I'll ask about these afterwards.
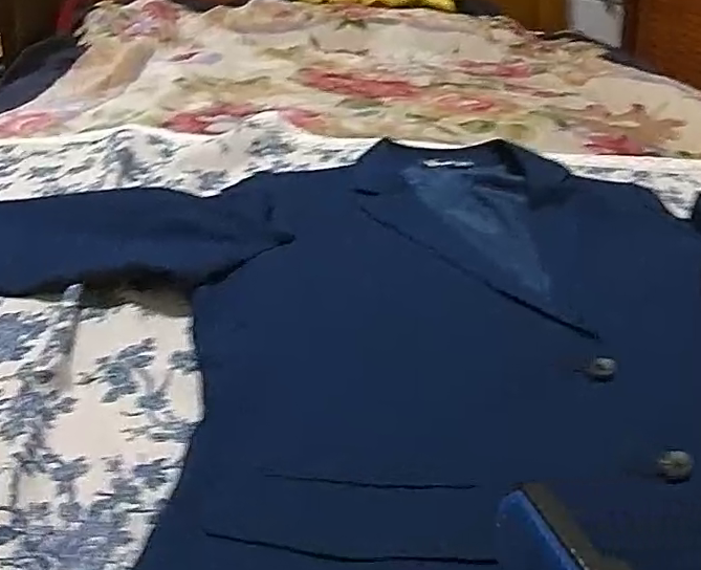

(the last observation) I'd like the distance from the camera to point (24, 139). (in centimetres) I'd say 72.1 cm.
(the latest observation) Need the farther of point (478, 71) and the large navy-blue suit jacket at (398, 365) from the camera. Farther: point (478, 71)
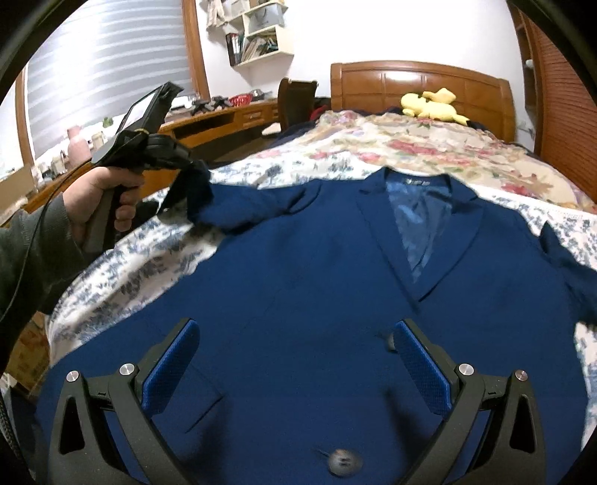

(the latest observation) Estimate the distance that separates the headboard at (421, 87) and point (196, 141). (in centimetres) I get 155.8 cm.
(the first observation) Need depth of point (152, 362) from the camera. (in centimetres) About 35.0 cm from the camera.
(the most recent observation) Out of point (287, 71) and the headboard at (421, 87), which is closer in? The headboard at (421, 87) is closest.
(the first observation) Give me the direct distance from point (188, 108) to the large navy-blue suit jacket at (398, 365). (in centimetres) It's about 61.7 cm.
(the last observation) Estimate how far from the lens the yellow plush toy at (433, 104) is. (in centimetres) Looks like 115.0 cm.
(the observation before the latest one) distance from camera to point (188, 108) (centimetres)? Estimated at 83.7 cm.
